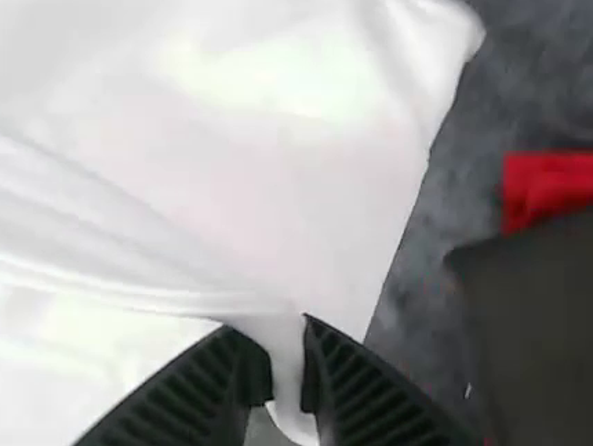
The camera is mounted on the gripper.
| farther target (the spot at pixel (144, 416), the spot at pixel (280, 445)) | The spot at pixel (280, 445) |
| direct distance the spot at pixel (579, 366)–the spot at pixel (144, 414) | 144 millimetres |
| the spot at pixel (579, 366) vs the spot at pixel (218, 423) farther | The spot at pixel (579, 366) |
| depth reading for the spot at pixel (459, 75) | 215 millimetres |
